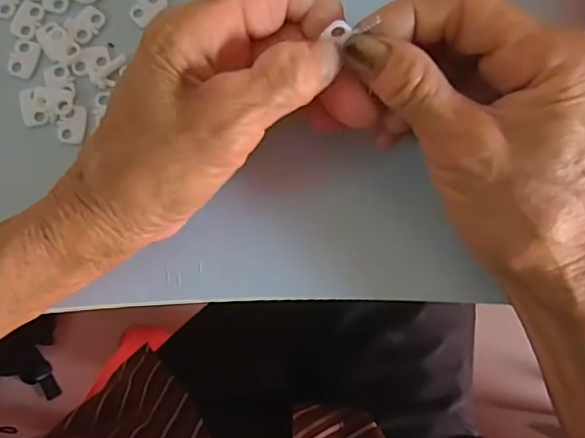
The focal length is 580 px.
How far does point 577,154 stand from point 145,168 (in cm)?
14.6

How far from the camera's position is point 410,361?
1.273ft

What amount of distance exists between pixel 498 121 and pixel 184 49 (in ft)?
0.367

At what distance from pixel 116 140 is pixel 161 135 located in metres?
0.016

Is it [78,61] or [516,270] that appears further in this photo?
[78,61]

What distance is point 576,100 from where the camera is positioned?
0.674ft

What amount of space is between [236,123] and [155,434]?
248 millimetres

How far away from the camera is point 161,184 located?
19.0cm

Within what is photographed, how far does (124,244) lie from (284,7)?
0.105 metres

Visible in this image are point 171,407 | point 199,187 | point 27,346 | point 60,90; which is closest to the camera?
point 199,187

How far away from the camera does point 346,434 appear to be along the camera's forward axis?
1.199 feet

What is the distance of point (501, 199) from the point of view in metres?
0.207

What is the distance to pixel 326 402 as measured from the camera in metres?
0.373

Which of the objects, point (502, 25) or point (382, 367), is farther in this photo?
point (382, 367)

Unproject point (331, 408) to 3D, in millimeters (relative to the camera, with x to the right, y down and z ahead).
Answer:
(24, 121, 370)

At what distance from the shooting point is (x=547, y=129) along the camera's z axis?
204 mm

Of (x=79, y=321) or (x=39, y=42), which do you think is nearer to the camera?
(x=39, y=42)

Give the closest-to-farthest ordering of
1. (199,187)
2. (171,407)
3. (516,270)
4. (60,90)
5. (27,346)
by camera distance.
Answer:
(199,187)
(516,270)
(60,90)
(171,407)
(27,346)

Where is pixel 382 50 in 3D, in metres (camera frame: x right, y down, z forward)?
(0.031, -0.060, 0.212)

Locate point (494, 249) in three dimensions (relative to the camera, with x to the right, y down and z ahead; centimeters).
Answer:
(7.2, 1.1, 21.8)

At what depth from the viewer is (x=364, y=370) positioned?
1.256 feet

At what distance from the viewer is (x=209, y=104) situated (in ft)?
0.624

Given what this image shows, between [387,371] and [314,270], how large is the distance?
0.466 ft
